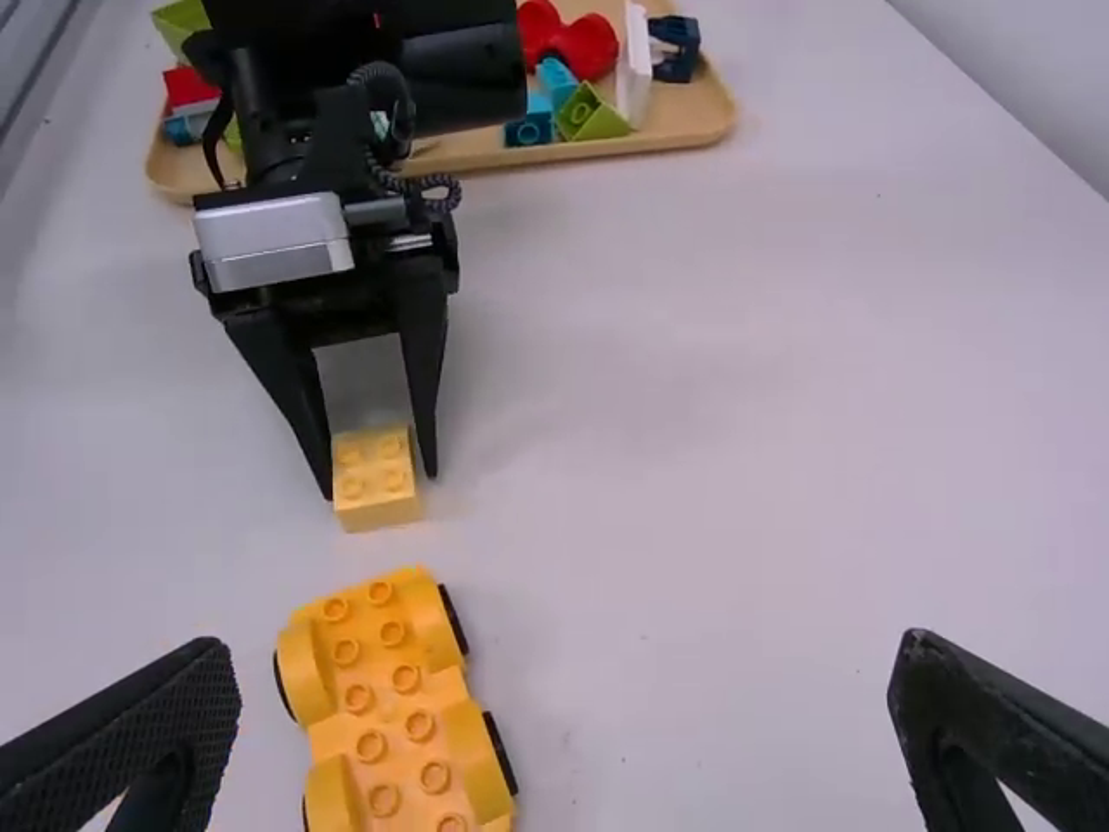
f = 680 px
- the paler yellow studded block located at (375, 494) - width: 3 centimeters
